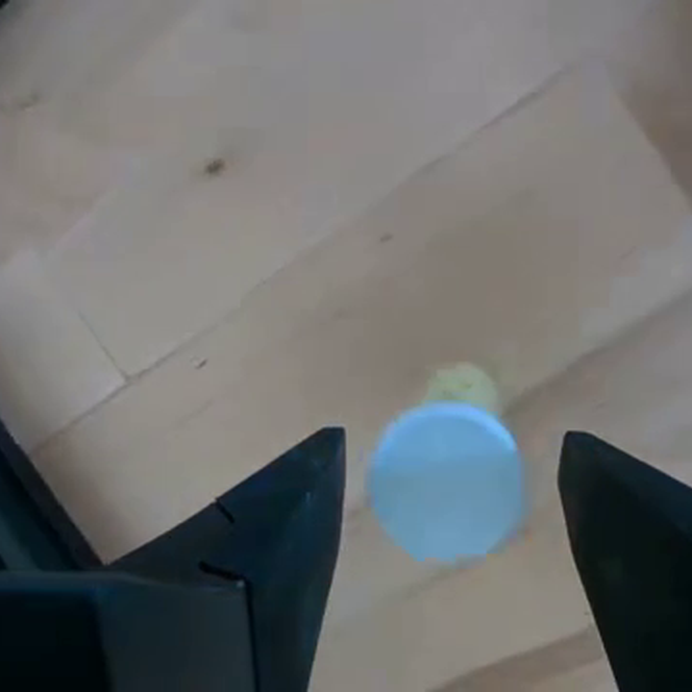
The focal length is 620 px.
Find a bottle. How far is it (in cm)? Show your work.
Position in the image: (444, 479)
Opposite edges: (370, 496), (516, 442)
Apparent span = √((516 − 370)² + (496 − 442)²) = 156 px
Real span ≈ 2.6 cm
Depth = focal length × real span ÷ apparent span = 620 × 2.6 ÷ 156 = 10.3 cm
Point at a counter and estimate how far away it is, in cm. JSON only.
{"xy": [354, 250], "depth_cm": 16.3}
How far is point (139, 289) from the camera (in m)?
0.171
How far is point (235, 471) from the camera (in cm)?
17.5
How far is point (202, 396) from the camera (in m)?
0.173
